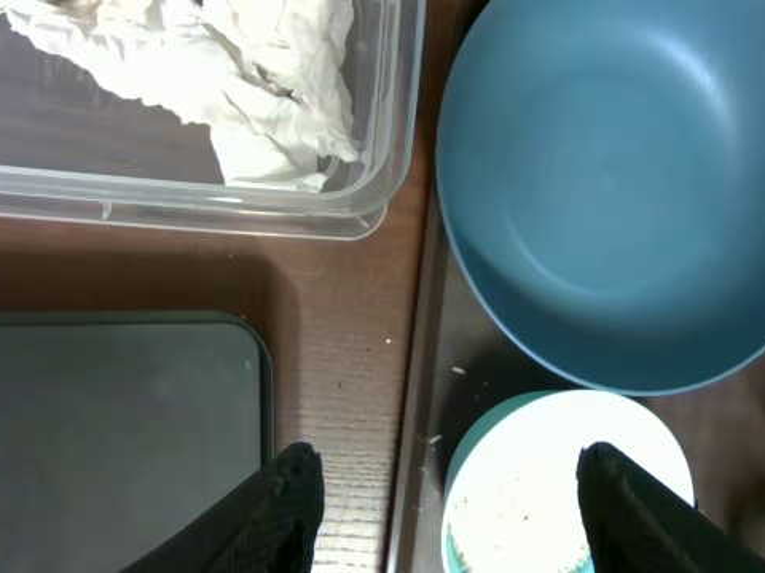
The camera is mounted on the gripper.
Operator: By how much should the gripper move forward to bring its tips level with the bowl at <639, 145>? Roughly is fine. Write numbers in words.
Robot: Twenty-one centimetres
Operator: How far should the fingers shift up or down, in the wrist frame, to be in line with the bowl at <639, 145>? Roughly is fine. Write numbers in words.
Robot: Up two centimetres
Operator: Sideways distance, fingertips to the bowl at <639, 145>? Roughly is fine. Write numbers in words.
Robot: Right ten centimetres
